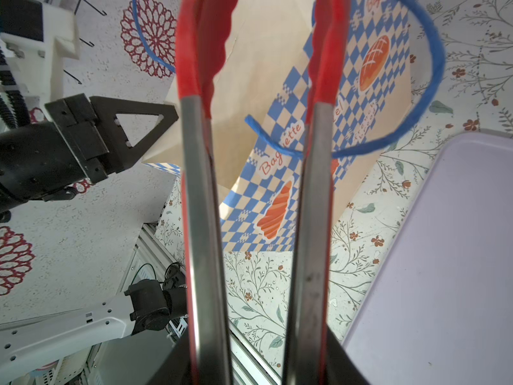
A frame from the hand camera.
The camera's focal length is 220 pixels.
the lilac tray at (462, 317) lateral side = right
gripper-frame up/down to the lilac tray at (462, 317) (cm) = down 17.0
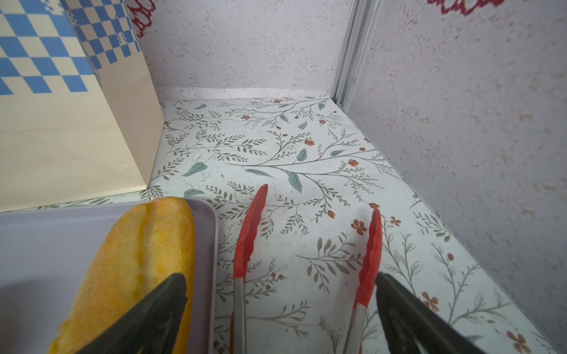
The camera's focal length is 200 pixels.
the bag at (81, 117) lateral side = left
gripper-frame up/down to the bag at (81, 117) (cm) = up 5.1
